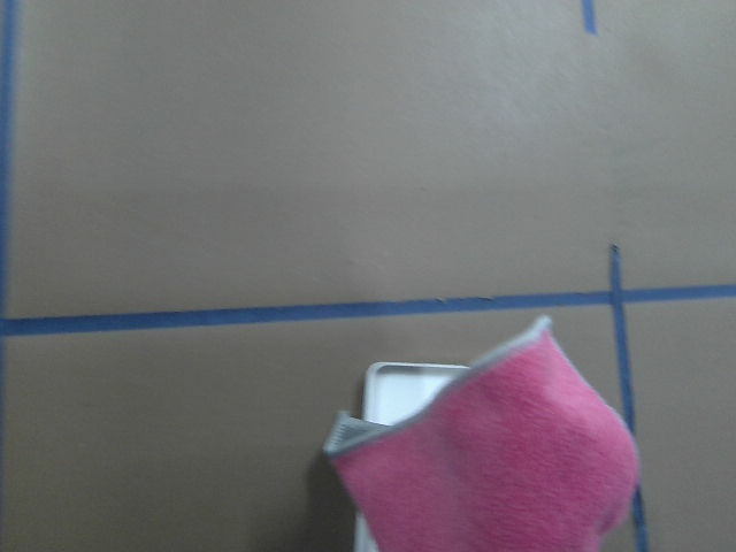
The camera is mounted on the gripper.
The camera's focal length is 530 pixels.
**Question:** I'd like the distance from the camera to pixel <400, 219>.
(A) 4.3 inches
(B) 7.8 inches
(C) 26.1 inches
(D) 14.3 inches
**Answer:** (D) 14.3 inches

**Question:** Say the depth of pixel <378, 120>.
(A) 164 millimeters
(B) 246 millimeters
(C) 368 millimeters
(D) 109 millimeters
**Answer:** (C) 368 millimeters

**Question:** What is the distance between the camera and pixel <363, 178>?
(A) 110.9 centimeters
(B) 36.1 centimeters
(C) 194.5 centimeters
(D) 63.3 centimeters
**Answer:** (B) 36.1 centimeters

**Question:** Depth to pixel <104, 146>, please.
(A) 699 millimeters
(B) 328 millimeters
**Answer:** (B) 328 millimeters

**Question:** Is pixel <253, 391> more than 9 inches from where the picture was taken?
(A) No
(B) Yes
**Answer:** (B) Yes

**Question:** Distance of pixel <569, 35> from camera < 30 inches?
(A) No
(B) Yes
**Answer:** (B) Yes

